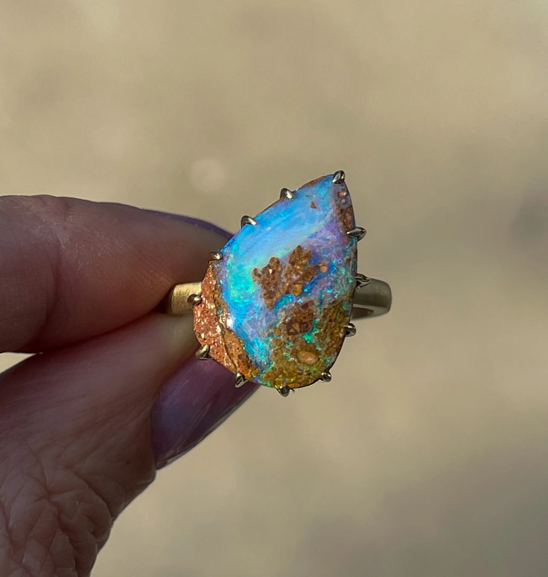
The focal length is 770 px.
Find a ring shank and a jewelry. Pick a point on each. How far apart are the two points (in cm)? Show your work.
Ring shank: pixel (360, 308), depth ≈ 7.4 cm
Jewelry: pixel (284, 289), depth ≈ 6.1 cm
Gap in the image plane ≈ 0.8 cm
Depth gap = 7.4 - 6.1 = 1.3 cm
Total distance = sqrt(gap in the image plane^2 + depth gap^2) = sqrt(0.8^2 + 1.3^2) = 1.5 cm
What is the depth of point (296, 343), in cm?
6.2
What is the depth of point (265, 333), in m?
0.062
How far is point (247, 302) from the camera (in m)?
0.062
